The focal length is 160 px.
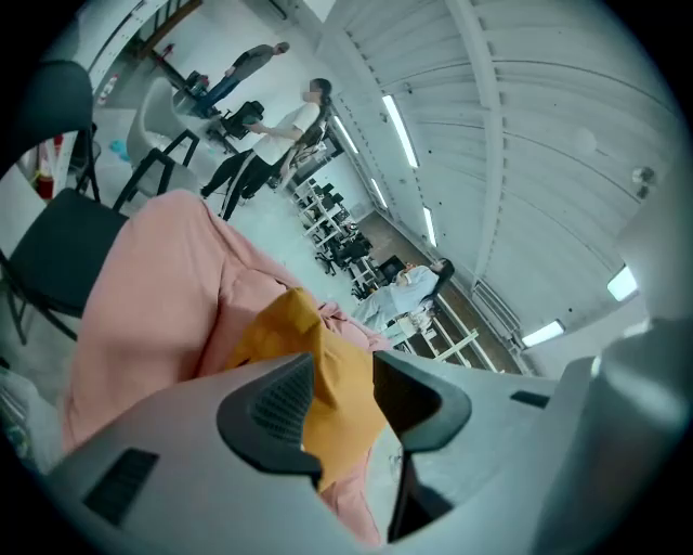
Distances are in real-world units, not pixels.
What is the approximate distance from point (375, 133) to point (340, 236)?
2.767 meters

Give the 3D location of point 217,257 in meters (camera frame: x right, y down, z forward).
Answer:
(-0.147, -0.021, 0.161)

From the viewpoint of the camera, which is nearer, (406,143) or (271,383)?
(271,383)

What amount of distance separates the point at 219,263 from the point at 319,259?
3500mm

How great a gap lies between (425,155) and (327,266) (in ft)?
9.969

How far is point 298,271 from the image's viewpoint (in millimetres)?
2456

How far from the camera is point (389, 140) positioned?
2984mm

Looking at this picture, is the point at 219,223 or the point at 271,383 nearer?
the point at 271,383

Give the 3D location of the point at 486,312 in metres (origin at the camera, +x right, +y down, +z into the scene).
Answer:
(3.426, 0.901, 3.176)

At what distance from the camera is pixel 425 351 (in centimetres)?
348.2

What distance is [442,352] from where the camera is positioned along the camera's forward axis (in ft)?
10.725

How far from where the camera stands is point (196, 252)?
134mm

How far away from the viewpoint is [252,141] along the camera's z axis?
2723mm

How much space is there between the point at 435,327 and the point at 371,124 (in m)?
5.174

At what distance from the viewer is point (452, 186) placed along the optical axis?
2388 mm

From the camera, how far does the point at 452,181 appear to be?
228.5cm

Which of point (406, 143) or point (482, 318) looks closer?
point (406, 143)
